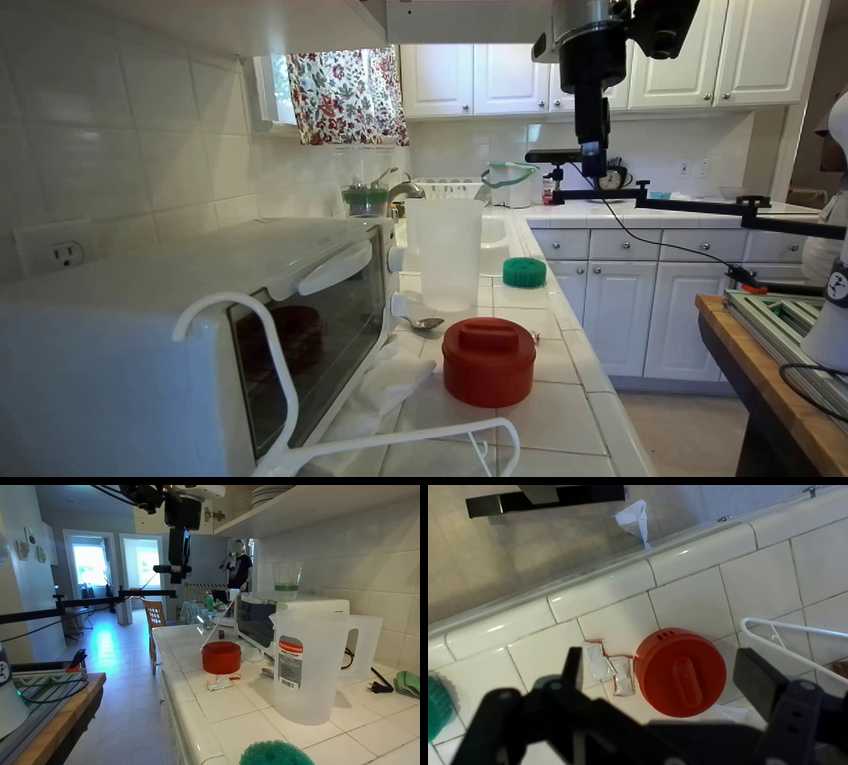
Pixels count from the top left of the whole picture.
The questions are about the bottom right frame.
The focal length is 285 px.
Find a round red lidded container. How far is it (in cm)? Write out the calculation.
Position in the image: (682, 675)
Edge pixels: (664, 628), (696, 714)
Size in the image = √((696 - 664)² + (714 - 628)²) = 92 px
Real size ≈ 12.8 cm
Distance from the camera = focal length · real size / size in the image = 285 · 12.8 / 92 = 39.7 cm
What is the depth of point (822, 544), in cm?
42.6
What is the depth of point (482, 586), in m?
1.27
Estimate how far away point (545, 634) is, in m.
0.42
